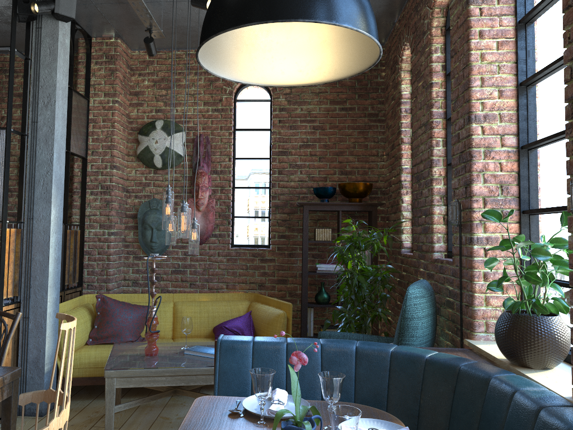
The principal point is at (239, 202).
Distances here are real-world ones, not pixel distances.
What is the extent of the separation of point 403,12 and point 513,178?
7.28ft

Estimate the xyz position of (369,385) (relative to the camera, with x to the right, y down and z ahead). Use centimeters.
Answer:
(62, 87, 234)

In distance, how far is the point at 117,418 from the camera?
3.60 meters

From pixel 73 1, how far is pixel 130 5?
0.69 m

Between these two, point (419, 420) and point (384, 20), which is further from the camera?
point (384, 20)

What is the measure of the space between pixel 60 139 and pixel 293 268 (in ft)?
8.34

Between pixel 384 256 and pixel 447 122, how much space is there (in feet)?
6.22

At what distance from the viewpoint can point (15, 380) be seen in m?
2.26

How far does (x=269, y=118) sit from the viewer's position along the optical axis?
207 inches

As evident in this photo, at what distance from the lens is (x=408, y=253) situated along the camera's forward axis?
4050 millimetres

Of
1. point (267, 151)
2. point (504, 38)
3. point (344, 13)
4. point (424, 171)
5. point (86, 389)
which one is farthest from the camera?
point (267, 151)

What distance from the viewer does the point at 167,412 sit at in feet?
12.2

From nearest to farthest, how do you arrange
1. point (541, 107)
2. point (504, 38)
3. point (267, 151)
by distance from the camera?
point (541, 107)
point (504, 38)
point (267, 151)

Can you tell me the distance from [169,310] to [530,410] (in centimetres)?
350

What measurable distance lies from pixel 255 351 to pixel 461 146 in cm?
161

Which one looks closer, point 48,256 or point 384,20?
point 48,256

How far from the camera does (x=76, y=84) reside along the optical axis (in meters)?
4.97

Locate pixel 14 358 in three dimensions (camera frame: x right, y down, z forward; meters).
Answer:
(-1.66, 1.15, 3.64)

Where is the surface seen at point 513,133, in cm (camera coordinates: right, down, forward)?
(146, -37, 264)

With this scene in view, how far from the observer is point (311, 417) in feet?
4.74

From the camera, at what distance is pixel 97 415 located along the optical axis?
3654 millimetres

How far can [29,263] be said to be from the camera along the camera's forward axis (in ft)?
12.1

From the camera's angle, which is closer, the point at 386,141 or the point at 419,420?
the point at 419,420
